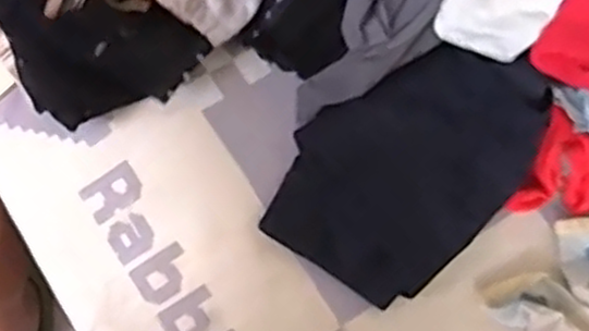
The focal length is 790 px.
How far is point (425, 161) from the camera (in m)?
0.547
